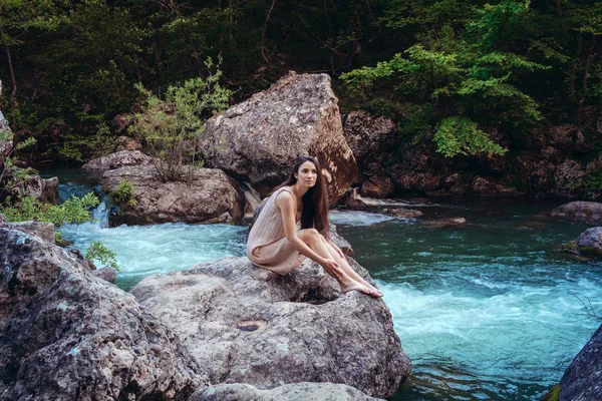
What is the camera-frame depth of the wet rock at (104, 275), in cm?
730.1
